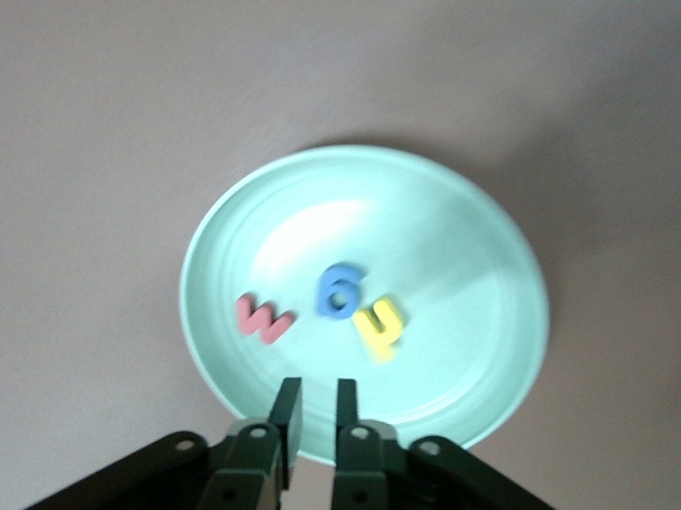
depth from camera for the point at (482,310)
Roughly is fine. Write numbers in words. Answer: Twenty-three centimetres
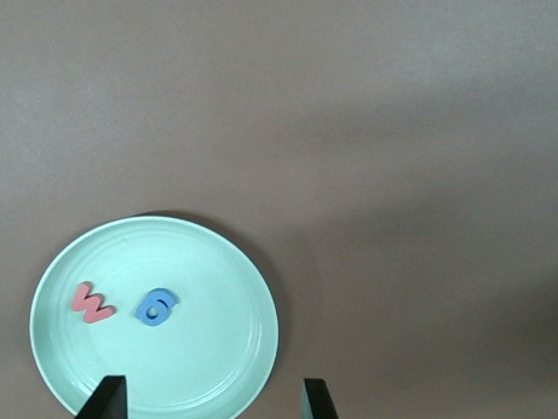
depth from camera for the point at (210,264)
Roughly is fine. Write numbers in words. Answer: Thirty-eight centimetres
